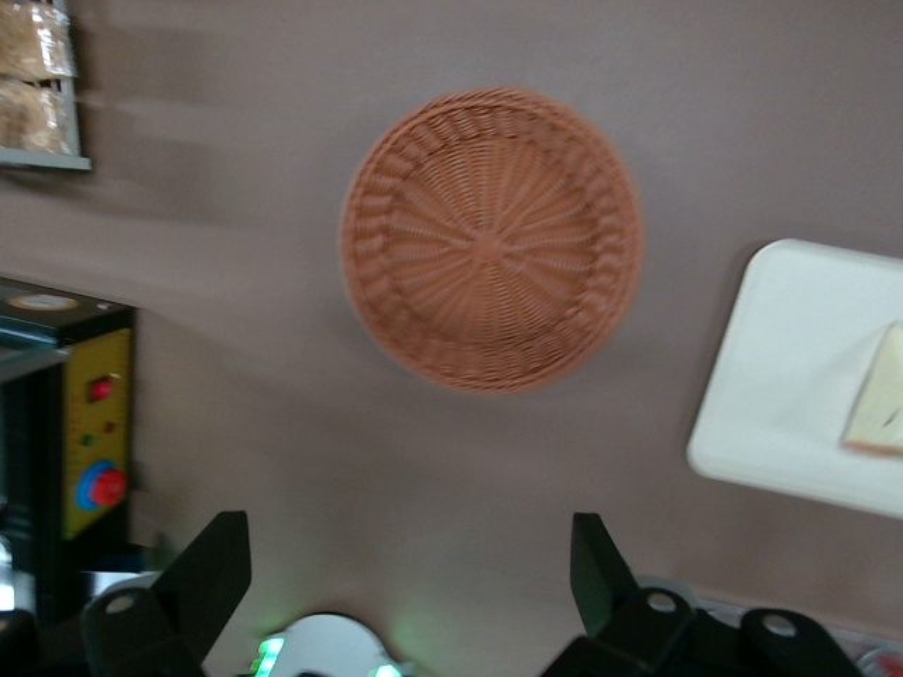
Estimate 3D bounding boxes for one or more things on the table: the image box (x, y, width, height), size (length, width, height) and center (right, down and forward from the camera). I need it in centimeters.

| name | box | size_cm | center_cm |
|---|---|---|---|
| round wicker basket | [341, 89, 301, 303] | [28.4, 28.4, 5.6] | [3.7, -9.1, 55.8] |

